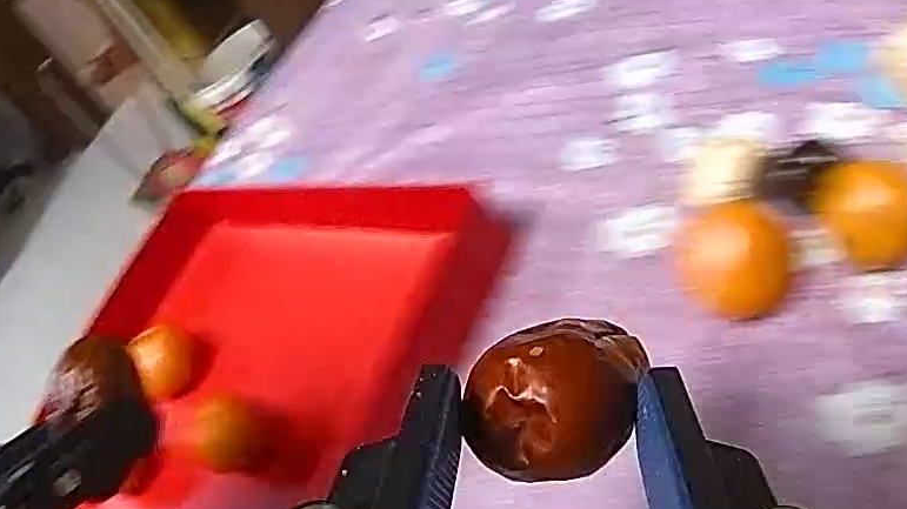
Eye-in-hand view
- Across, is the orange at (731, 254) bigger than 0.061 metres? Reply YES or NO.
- NO
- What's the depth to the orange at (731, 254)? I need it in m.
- 0.206 metres
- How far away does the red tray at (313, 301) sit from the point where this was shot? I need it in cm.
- 32.0 centimetres
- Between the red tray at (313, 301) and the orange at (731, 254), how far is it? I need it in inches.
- 7.9 inches
